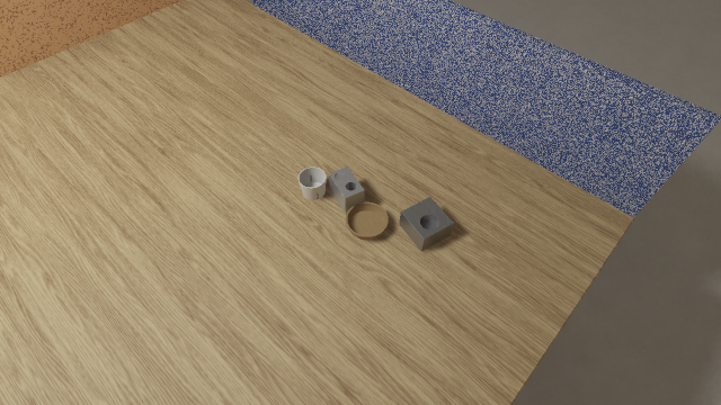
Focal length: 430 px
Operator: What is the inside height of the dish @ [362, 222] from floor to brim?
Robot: about 1.7 centimetres
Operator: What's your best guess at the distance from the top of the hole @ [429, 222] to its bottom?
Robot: about 2.0 centimetres
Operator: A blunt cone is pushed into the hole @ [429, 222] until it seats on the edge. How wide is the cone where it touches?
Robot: about 3.4 centimetres
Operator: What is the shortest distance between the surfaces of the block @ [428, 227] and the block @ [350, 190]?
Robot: about 7.8 centimetres
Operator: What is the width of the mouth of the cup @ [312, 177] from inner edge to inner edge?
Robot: about 5.1 centimetres
